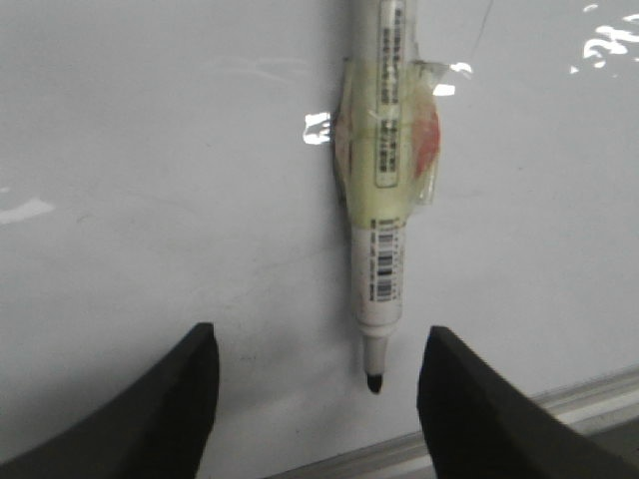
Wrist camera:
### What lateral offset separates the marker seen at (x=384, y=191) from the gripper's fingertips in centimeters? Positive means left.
-1.7

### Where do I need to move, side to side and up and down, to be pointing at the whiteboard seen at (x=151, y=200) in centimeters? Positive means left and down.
4.9, -2.6

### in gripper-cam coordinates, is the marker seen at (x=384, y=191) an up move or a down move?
up

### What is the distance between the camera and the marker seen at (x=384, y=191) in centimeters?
12.4

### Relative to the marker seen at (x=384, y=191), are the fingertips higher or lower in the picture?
lower

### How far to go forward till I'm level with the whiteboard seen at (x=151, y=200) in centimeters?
4.1

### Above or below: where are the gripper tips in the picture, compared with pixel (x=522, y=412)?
above

